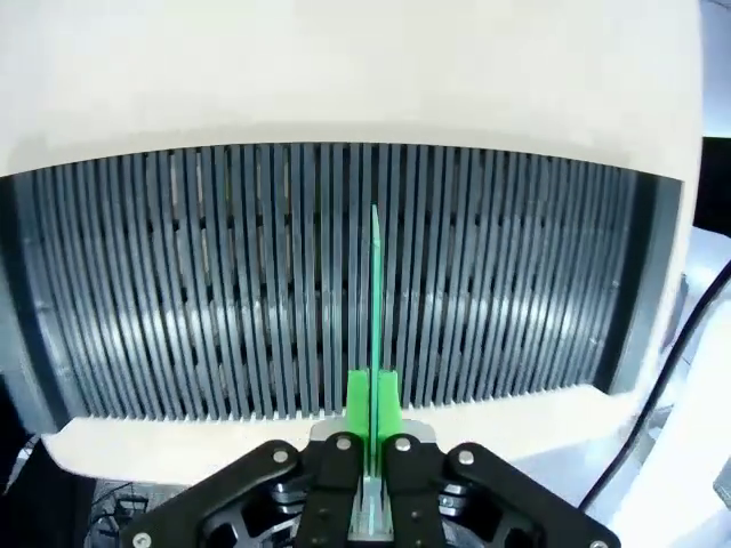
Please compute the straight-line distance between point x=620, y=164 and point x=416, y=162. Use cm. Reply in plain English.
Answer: A straight line from point x=620, y=164 to point x=416, y=162 would be 17.5 cm long.
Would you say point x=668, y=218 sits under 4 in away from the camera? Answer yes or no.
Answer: No
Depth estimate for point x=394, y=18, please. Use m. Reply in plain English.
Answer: The camera sees point x=394, y=18 at a depth of 0.207 m.
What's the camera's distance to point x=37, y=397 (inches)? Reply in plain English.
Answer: From where the picture was taken, point x=37, y=397 is about 8.1 in away.
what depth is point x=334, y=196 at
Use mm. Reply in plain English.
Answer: In this image, the depth of point x=334, y=196 is roughly 221 mm.
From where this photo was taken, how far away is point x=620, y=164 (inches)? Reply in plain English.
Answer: Point x=620, y=164 has a depth from the camera of 10.4 in.
